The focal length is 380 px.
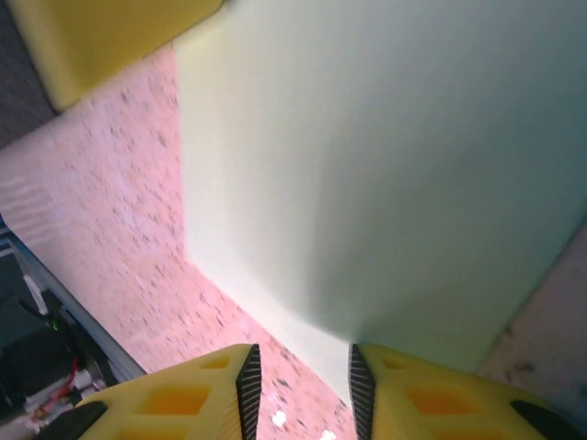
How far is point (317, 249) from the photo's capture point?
0.292 feet

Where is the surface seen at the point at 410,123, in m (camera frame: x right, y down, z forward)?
(0.019, -0.016, 0.061)

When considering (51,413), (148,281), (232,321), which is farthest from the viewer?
(51,413)

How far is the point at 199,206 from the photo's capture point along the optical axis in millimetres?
122

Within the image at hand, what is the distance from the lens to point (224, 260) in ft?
0.41

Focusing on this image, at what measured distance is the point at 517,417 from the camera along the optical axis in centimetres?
5.7

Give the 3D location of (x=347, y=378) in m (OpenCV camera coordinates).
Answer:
(0.014, 0.042, 0.099)

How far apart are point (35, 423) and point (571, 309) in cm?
51.0

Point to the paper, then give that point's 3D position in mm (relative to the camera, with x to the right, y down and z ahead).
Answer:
(397,159), at (18, -10, 65)

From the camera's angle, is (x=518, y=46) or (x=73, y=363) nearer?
(x=518, y=46)

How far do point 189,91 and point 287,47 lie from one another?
40 millimetres

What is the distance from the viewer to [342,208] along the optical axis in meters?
0.08

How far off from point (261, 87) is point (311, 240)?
0.04m

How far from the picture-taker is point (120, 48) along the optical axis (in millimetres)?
62

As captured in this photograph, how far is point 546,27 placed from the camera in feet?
0.14

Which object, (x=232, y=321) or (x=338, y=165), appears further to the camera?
(x=232, y=321)

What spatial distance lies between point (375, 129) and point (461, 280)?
0.098ft

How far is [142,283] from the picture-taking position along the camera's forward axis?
0.646 feet
